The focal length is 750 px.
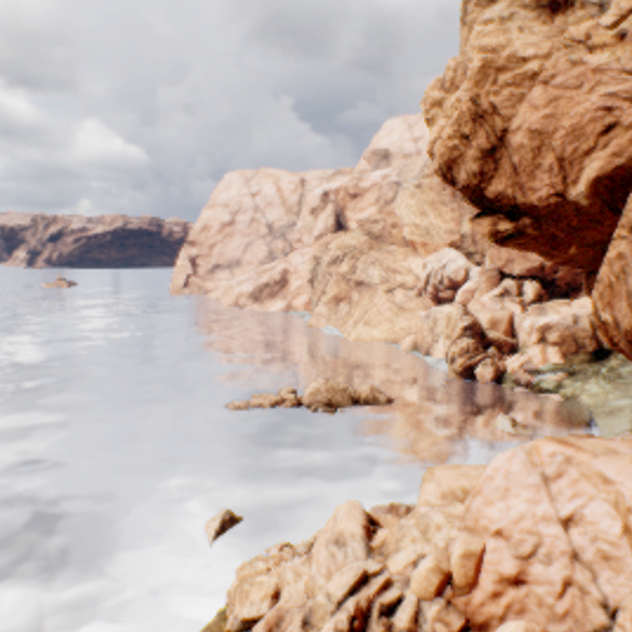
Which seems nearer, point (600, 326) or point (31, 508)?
point (600, 326)

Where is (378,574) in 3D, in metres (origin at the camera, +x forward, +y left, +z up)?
(32.97, -2.64, -11.04)

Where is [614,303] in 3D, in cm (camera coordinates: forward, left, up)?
(2844, -1105, 52)

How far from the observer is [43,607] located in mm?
38412

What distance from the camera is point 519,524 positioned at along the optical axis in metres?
31.2

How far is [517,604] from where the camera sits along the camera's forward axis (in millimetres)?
31101

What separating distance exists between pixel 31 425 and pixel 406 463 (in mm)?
33723

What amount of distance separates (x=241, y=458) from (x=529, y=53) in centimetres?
3823

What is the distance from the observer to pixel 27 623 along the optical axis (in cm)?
3691

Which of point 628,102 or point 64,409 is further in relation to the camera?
point 64,409

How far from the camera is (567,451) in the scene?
101 feet

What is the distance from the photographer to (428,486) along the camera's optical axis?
36328mm

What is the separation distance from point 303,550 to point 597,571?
13867mm

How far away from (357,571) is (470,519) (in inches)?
206

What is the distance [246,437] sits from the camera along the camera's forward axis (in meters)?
66.2

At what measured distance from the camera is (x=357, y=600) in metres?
31.4

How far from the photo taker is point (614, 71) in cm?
5227

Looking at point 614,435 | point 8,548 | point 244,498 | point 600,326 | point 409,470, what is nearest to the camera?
point 600,326

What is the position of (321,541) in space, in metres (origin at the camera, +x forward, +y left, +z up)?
(35.90, -0.23, -10.53)

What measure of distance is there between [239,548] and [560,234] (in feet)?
111

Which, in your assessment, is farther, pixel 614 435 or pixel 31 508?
pixel 614 435

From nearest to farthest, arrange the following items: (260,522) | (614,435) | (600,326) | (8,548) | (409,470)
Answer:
(600,326), (8,548), (260,522), (409,470), (614,435)

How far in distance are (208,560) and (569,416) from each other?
4476 cm
